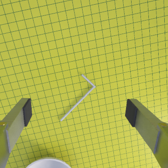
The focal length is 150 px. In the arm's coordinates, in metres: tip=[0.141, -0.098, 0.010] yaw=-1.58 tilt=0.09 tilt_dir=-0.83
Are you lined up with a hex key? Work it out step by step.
Hex key: at (81, 98)
Where the gripper would land: (73, 88)
Error right in the picture ~ 0.014 m
Error up in the picture ~ -0.017 m
Picture right, in the arm's axes = (cos(yaw), sin(yaw)) = (cos(-1.58), sin(-1.58)) = (-0.009, -1.000)
Picture up, in the arm's axes = (-sin(yaw), cos(yaw)) = (1.000, -0.009)
Move = error right * picture right + error up * picture up = 0.014 * (-0.009, -1.000) + (-0.017) * (1.000, -0.009) = (-0.017, -0.014) m
Goal = tip + move = (0.141, -0.098) + (-0.017, -0.014) = (0.124, -0.112) m
Length of the move = sqrt((-0.017)**2 + (-0.014)**2) = 0.022 m
Lined up (within 0.02 m)? 0.022 >= 0.02, so no
